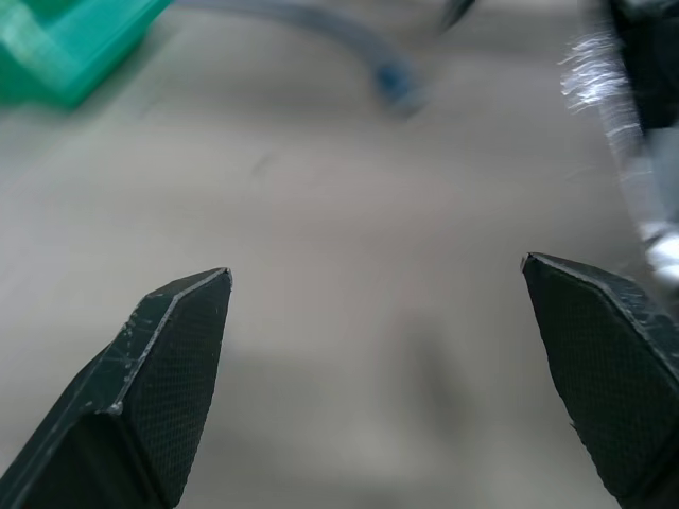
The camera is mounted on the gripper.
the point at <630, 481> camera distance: 63 mm
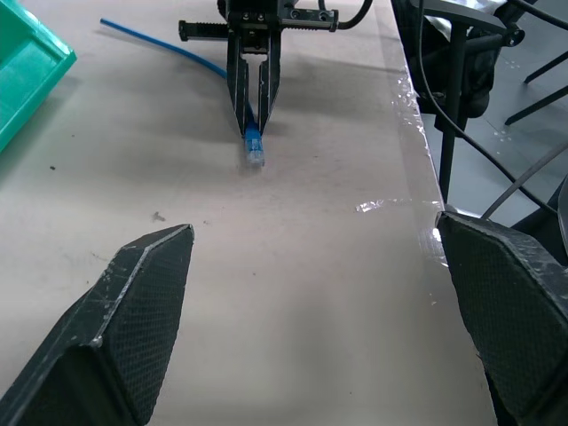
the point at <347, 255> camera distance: 177 mm
